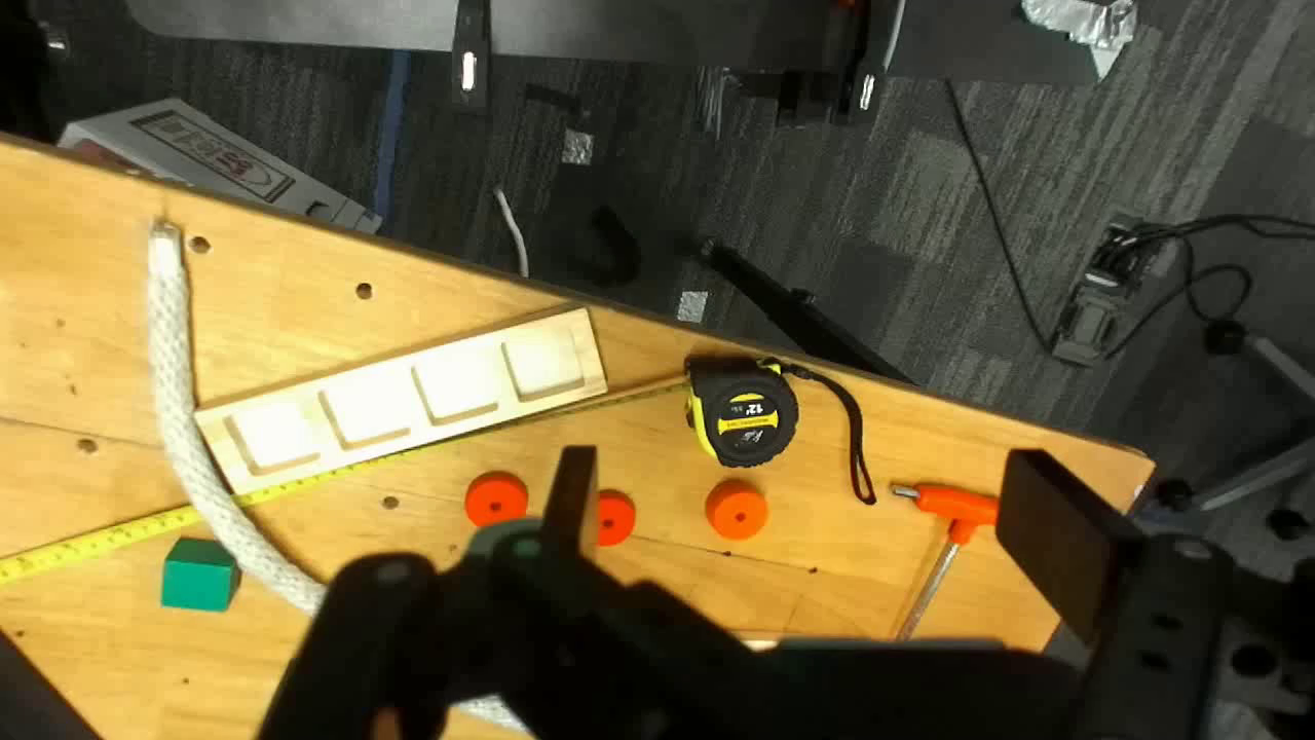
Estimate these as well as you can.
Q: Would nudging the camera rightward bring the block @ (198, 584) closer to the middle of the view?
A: no
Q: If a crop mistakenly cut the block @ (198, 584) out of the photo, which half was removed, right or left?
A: left
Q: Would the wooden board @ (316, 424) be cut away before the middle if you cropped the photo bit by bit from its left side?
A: yes
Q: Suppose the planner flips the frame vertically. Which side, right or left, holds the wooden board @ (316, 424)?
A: left
